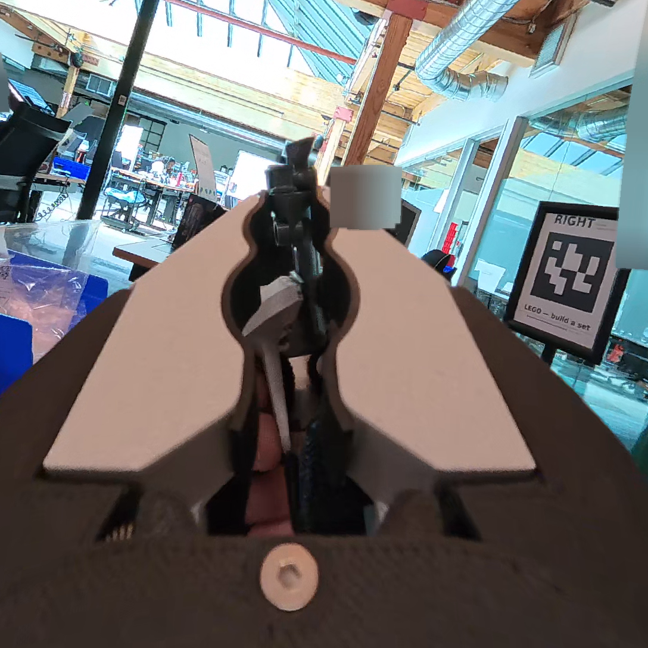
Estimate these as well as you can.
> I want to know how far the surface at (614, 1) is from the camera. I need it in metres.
Around 3.024 metres
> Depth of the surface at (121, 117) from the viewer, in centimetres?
Around 137.6 centimetres
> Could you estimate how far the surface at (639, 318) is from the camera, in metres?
Around 4.186 metres
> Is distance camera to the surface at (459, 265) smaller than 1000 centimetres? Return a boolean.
True
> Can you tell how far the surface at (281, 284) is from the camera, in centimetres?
Around 15.6 centimetres
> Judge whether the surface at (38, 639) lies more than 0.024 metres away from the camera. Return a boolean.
True
